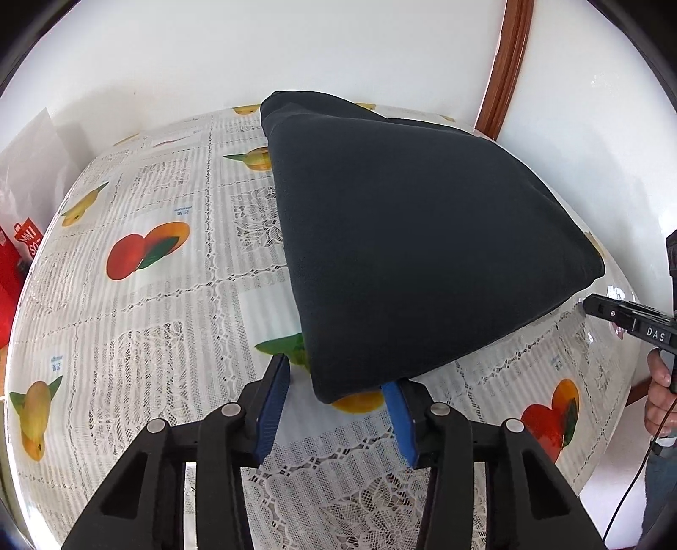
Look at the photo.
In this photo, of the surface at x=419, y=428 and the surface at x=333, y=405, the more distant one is the surface at x=333, y=405.
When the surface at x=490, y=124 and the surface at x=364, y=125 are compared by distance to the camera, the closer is the surface at x=364, y=125.
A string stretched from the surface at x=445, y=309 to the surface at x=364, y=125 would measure 15.6 centimeters.
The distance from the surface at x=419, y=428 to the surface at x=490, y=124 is 81.7 centimeters.
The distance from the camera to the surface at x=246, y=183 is 21.7 centimeters.
